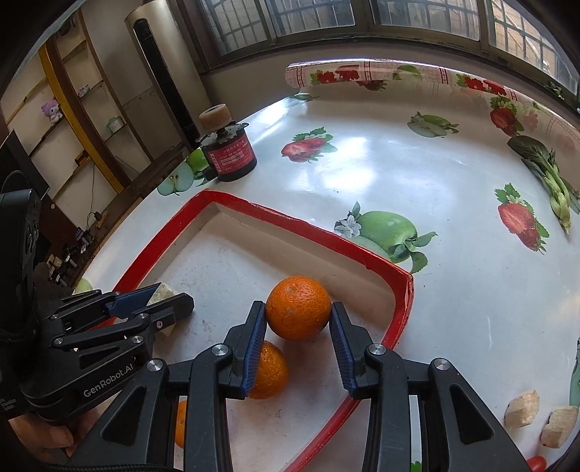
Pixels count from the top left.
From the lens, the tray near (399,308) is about 0.110 metres away.
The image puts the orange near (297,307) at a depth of 0.107 metres.
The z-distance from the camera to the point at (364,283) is 0.139 metres.
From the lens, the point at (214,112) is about 0.193 metres away.
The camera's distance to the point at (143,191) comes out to 1.173 metres.
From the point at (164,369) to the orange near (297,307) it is 0.068 metres.
